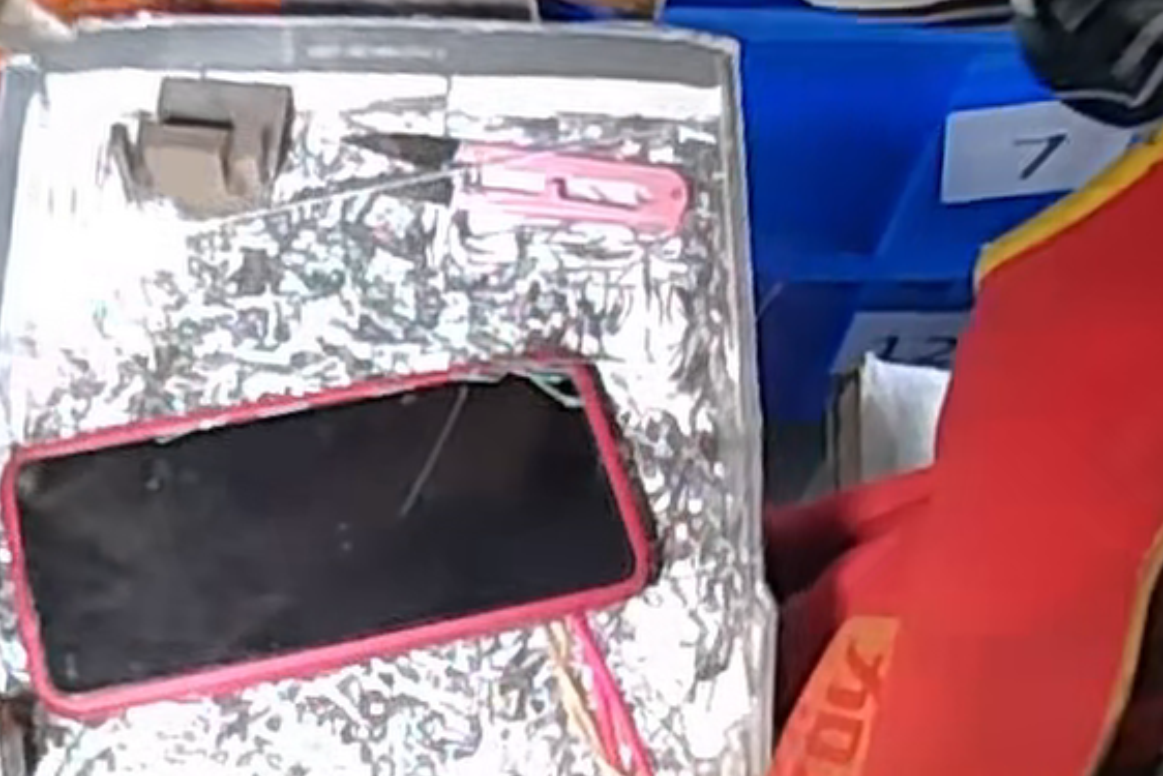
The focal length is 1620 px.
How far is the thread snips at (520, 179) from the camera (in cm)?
48.6
